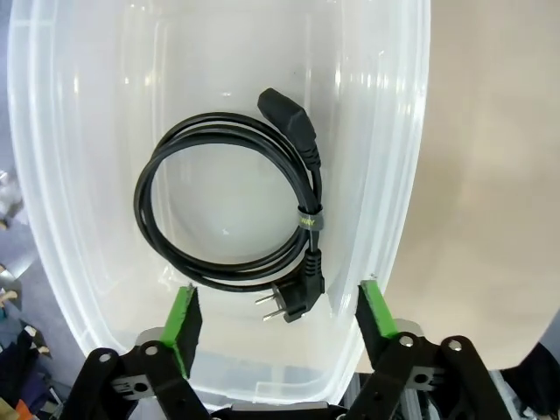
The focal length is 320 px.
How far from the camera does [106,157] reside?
0.217m

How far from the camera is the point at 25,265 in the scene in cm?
162.4

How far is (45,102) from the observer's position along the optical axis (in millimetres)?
148

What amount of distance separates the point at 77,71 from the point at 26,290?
2402 mm

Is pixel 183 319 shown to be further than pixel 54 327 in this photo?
No

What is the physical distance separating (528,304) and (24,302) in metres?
2.758

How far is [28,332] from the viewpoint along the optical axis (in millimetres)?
1960

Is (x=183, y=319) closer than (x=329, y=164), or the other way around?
(x=183, y=319)

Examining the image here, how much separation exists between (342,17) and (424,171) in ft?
0.451

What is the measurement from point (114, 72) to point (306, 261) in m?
0.207

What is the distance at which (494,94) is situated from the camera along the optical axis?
205 millimetres

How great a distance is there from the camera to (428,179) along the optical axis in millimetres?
243

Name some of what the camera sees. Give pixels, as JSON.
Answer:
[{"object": "boxed cable", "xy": [219, 140]}]

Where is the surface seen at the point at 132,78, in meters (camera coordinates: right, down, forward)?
(-0.115, -0.107, 0.214)

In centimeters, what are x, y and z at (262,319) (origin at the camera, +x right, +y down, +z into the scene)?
(-1.9, 10.9, 32.0)

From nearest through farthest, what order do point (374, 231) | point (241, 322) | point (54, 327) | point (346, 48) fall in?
point (374, 231) < point (346, 48) < point (241, 322) < point (54, 327)

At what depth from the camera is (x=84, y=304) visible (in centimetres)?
20.8

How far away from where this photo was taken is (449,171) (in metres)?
0.238
